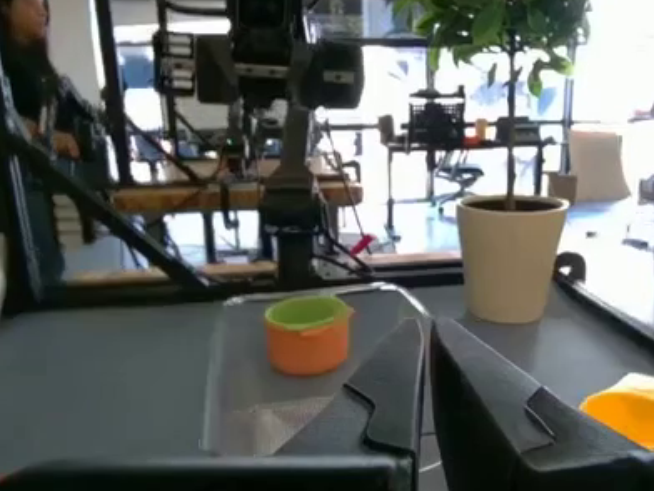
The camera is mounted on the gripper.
Can you tell how far the spot at (598, 202) is from the camera?
Roughly 416.6 cm from the viewpoint.
Estimate the camera's range to the spot at (377, 167).
About 404.6 cm.
Quick one: depth of the spot at (513, 428)?
About 6.2 cm.
Which one is more in the foreground, the spot at (498, 388) or the spot at (429, 0)?
Closer: the spot at (498, 388)
